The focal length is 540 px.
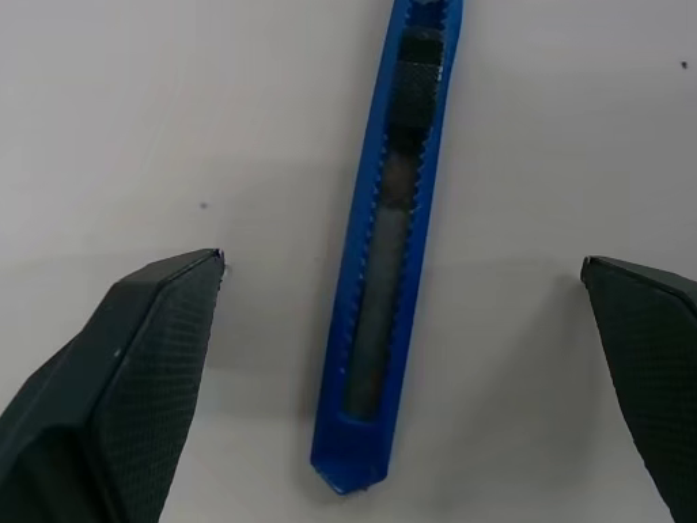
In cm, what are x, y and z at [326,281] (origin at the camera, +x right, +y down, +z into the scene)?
(-0.4, 0.4, 10.3)

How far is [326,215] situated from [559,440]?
0.197 ft

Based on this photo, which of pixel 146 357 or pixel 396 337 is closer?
pixel 146 357

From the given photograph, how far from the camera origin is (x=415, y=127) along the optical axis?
0.323 feet

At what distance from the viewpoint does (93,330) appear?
6.8cm

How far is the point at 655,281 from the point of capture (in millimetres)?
78

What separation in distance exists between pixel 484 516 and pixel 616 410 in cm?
3.1

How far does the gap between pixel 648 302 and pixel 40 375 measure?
0.083 metres

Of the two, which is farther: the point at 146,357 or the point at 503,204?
the point at 503,204

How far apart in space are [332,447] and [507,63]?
8.2 cm

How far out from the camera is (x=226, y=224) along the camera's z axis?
107mm

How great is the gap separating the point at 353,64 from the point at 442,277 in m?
0.047

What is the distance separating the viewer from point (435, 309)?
10.1 cm

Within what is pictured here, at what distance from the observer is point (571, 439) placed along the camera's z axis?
97mm

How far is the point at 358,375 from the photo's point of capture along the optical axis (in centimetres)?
9.3

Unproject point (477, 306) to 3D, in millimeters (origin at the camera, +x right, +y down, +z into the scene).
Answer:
(24, 8, 101)

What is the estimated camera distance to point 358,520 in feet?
0.315

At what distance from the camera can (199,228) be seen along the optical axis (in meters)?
0.107

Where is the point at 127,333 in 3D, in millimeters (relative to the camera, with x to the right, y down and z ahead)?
(-27, 9, 67)

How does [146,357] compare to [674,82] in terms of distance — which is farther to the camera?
[674,82]
